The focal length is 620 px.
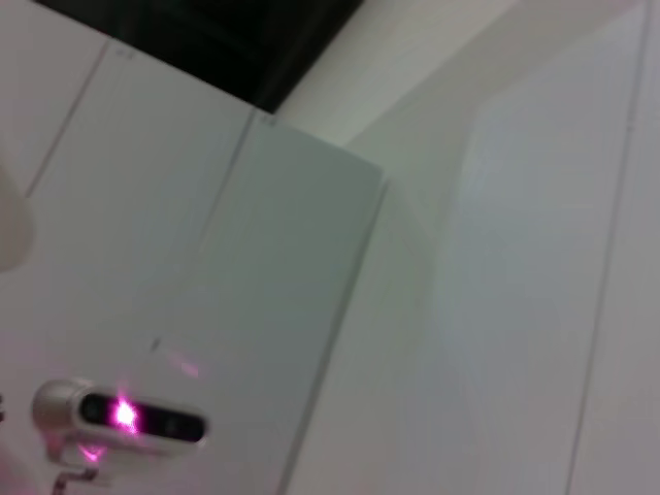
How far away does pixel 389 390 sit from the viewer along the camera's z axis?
1029mm

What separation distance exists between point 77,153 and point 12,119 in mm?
129

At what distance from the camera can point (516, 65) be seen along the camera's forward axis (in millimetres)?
1027

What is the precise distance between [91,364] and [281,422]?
0.379 metres

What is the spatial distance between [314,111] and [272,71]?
587mm

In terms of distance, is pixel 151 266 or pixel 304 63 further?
pixel 304 63

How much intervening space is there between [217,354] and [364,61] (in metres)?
0.995

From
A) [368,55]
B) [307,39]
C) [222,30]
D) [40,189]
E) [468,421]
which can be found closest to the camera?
[468,421]

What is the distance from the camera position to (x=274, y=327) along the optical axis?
4.215 ft

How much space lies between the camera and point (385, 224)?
1280 mm

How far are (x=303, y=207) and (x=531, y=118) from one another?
562 mm

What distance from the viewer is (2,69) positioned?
1198mm

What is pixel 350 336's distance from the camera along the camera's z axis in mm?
1246

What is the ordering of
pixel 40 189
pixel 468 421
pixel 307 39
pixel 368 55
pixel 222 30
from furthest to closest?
pixel 222 30 > pixel 307 39 > pixel 368 55 > pixel 40 189 > pixel 468 421

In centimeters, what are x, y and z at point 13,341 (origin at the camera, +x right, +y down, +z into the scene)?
(-58.0, 16.5, 113.2)

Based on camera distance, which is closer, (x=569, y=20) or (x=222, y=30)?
(x=569, y=20)

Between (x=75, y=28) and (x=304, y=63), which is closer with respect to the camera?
(x=75, y=28)

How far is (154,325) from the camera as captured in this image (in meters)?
1.212

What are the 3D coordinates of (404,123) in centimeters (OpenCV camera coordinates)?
(14.9, -27.9, 137.4)

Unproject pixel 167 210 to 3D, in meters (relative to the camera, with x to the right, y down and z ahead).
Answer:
(-0.340, -0.079, 1.256)

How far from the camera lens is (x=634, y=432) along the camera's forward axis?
593 mm

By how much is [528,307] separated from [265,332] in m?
0.631

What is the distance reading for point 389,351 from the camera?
1076 mm
